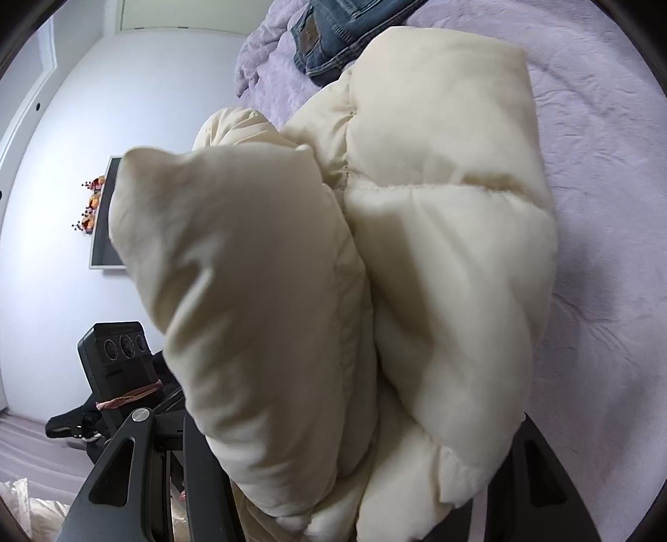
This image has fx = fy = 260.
### Measure the straight-line distance from the spot at pixel (223, 101) to the spot at pixel (194, 82). [metres] No need to be exact.
~0.3 meters.

### Report the depth value at the spot at pixel (194, 82). [metres] No need to be exact.
~1.4 meters.

### Distance of the spot at pixel (244, 86) from the lens? [metres] No need to be exact.
~0.8 meters.

